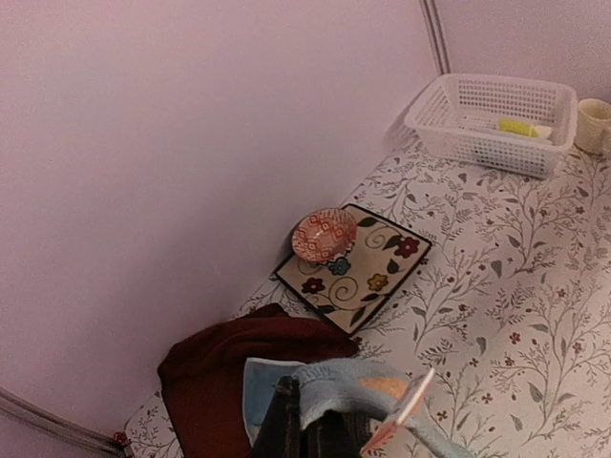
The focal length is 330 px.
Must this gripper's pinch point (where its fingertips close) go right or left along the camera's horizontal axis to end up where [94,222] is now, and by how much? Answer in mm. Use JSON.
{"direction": "left", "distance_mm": 285}

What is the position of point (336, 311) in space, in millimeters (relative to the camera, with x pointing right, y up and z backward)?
(53, -137, -499)

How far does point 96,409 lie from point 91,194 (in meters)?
0.400

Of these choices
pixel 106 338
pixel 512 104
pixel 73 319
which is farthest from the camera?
pixel 512 104

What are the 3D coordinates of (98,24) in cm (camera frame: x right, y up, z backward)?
(-25.9, 25.4, -30.3)

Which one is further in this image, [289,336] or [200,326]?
[200,326]

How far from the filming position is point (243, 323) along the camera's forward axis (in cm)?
52.3

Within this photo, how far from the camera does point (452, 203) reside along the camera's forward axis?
1.867 feet

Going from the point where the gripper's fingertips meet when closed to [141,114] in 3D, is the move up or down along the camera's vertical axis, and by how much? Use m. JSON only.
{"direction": "up", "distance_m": 0.199}

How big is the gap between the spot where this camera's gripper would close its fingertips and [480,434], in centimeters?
36.3

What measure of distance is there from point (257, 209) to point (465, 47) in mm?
668

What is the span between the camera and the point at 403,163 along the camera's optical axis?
699mm

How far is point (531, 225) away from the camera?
0.462 metres

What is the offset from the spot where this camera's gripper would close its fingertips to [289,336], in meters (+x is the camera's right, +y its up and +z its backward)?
(-0.021, -0.121, -0.389)

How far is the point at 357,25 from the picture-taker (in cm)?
55.9

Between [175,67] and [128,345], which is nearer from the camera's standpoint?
[175,67]

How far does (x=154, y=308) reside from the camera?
0.480 metres

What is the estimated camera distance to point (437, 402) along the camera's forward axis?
1.161 ft

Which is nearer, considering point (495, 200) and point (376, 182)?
point (495, 200)

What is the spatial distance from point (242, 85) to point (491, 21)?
0.610 metres

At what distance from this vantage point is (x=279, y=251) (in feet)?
2.017

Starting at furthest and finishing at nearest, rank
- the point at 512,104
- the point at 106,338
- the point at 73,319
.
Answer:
the point at 512,104
the point at 106,338
the point at 73,319

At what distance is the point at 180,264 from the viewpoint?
0.492 meters

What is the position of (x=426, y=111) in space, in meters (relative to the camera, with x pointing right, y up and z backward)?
(0.279, 0.256, -0.671)

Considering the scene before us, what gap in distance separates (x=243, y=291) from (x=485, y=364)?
1.398ft

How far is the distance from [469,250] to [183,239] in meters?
0.459

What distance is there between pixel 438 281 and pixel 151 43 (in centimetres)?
54.4
